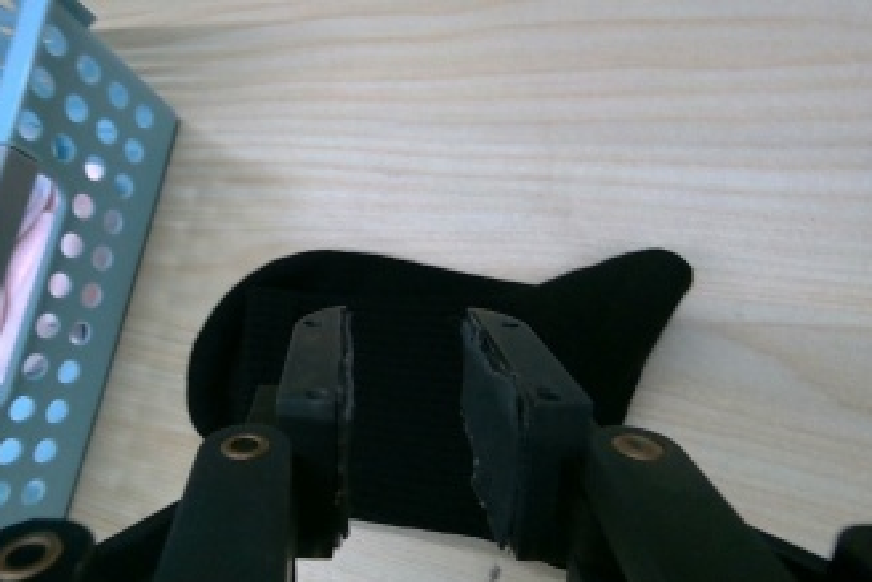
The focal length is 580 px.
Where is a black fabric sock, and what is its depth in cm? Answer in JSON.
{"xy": [596, 312], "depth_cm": 16.9}
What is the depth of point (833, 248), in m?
0.162
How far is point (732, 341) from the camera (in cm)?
16.6
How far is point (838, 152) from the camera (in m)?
0.166
